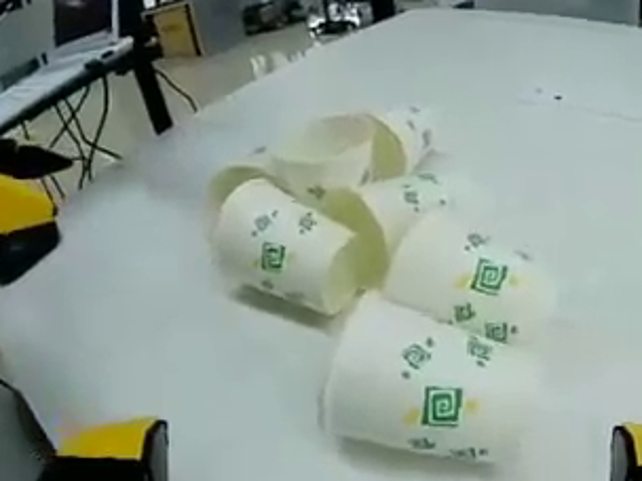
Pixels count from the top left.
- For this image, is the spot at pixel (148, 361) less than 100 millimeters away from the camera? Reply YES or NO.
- NO.
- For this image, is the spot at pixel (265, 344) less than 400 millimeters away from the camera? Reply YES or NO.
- YES.
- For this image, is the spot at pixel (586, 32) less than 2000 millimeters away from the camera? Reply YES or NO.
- YES.
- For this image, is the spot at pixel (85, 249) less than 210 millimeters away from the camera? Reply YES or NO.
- NO.
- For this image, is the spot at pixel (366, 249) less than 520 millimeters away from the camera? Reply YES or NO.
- YES.
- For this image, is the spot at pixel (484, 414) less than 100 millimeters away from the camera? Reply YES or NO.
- NO.
